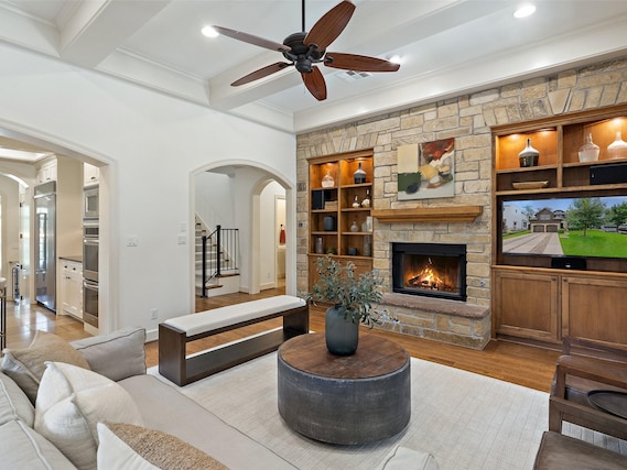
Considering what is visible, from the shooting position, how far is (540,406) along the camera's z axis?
111 inches

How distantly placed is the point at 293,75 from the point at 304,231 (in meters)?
3.00

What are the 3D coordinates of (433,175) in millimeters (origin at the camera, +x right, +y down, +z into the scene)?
(1624, -810, 4784)

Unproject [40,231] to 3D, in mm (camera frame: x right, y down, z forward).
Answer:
(-4990, -61, 6138)

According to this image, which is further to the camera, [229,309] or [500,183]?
[500,183]

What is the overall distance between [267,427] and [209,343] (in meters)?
1.93

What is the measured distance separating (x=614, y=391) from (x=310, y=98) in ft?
15.6

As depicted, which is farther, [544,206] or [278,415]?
[544,206]

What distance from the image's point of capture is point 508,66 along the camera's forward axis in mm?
3999

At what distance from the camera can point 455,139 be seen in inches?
182

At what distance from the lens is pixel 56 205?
222 inches

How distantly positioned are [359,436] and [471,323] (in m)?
2.48

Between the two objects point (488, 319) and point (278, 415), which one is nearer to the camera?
point (278, 415)

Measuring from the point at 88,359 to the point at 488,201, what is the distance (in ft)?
14.4

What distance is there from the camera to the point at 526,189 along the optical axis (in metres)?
4.26

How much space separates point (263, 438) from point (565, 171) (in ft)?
14.2

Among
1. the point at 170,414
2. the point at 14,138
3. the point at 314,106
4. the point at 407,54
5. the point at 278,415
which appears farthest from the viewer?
the point at 314,106

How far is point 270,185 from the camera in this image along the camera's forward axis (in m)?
8.46

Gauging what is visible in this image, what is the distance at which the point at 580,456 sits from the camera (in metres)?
1.52

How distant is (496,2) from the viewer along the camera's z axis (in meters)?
2.61

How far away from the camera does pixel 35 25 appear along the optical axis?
316 cm

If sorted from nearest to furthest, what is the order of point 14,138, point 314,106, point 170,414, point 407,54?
1. point 170,414
2. point 14,138
3. point 407,54
4. point 314,106

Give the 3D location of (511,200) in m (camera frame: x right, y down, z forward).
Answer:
(2.48, -0.43, 4.45)
